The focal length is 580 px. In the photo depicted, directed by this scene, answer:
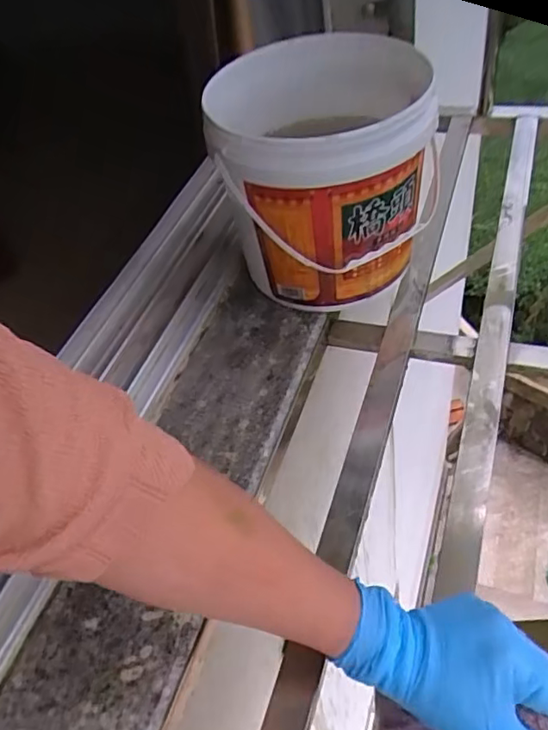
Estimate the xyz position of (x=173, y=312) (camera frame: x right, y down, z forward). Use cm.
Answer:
(-10.6, -5.6, 61.1)

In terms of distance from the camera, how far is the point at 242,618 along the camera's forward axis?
33.4cm

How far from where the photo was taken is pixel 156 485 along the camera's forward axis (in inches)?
11.48

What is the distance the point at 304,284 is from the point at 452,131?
1.404 feet

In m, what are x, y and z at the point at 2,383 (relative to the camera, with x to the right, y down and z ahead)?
(-0.104, 0.007, 0.221)

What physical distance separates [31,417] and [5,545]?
0.060 meters

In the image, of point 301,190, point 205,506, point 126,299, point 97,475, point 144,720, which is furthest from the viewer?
point 126,299

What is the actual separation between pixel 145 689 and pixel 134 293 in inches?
14.81

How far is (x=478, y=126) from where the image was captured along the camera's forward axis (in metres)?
0.850

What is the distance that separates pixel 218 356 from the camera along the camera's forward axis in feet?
1.949

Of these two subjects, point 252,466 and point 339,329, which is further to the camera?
point 339,329

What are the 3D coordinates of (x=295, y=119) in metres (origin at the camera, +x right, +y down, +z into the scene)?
(0.023, -0.266, 0.624)

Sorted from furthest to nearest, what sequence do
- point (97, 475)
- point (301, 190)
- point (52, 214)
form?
1. point (52, 214)
2. point (301, 190)
3. point (97, 475)

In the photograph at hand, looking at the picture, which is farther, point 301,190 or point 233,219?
point 233,219

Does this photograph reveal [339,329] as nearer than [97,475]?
No

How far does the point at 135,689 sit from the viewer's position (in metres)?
0.400

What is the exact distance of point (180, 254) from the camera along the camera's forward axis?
25.28 inches

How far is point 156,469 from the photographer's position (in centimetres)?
29.3

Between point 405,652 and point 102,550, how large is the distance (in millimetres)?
195

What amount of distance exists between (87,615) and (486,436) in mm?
359

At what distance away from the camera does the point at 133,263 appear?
0.636 m

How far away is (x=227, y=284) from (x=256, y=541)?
375mm

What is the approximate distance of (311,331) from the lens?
0.593 metres
